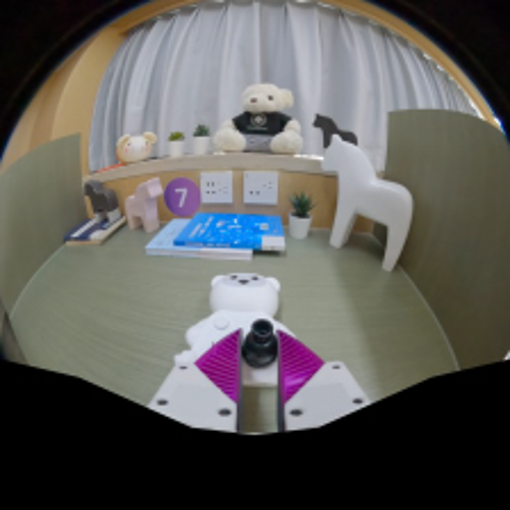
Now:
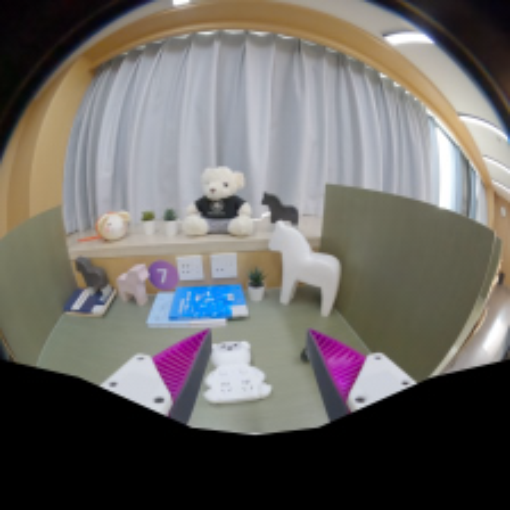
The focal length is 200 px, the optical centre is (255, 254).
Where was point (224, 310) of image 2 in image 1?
[251, 239]
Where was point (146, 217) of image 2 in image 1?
[174, 137]
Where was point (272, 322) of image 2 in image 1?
[316, 265]
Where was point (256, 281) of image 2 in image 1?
[301, 208]
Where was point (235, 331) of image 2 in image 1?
[262, 267]
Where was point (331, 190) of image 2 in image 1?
[396, 116]
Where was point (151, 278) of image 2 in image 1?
[166, 200]
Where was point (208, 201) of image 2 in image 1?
[248, 114]
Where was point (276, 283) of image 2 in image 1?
[326, 222]
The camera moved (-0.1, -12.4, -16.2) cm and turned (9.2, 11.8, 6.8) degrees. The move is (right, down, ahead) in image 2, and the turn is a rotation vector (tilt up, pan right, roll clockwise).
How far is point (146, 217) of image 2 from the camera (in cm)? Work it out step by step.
In image 1: (174, 137)
Lens distortion: too large to triangulate
Estimated depth ~ 69.6 cm
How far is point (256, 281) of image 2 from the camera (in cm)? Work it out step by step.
In image 1: (301, 208)
Lens distortion: small
Without the rotation = (301, 208) rotated by (-9.2, -11.8, -6.8) degrees = (255, 239)
Shift in y = 239 - 281 = -42 px
Pixels from centre = 239 - 254 = -15 px
Depth = (focal length * move down - pixels from centre * move ahead) / shift = (200 * (-12.4) - (-15) * (-16.2)) / (-42) = (-2480 - 243) / (-42) = -2723 / (-42) = 64.8 cm
